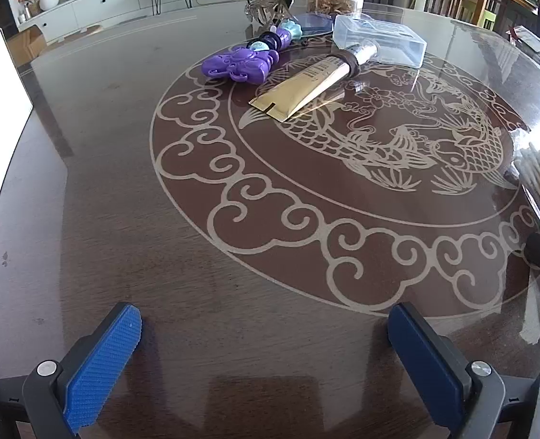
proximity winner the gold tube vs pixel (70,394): Pixel (70,394)
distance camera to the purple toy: 7.9 inches
